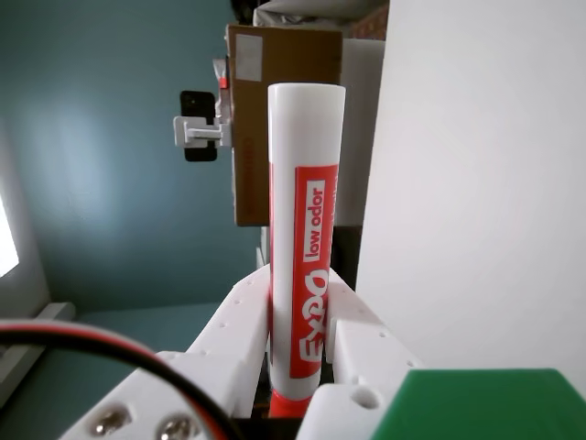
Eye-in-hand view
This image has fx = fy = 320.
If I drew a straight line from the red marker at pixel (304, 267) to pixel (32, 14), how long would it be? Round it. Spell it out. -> three hundred sixty-nine centimetres
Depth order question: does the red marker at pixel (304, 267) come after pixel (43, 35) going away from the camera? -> no
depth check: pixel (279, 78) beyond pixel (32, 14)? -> no
